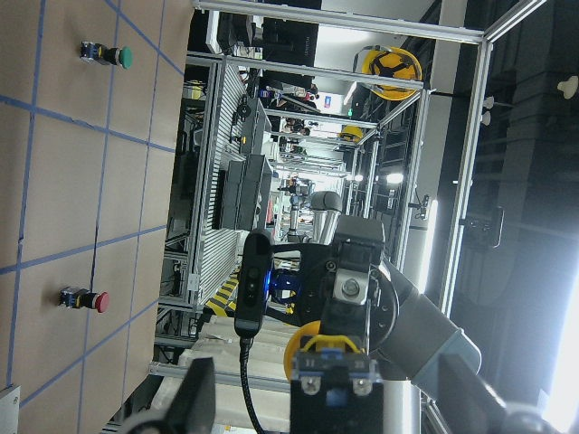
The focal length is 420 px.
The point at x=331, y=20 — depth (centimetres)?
I'd estimate 123.9 centimeters.
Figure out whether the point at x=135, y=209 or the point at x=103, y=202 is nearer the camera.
That's the point at x=103, y=202.
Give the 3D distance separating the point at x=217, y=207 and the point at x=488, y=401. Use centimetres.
Looks like 178.6 centimeters.
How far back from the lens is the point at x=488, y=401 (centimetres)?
Roughly 12.3 centimeters from the viewpoint.
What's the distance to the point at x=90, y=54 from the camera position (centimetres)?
Looks like 73.6 centimeters.
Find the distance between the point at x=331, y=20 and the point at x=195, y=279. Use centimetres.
I get 107.6 centimeters.
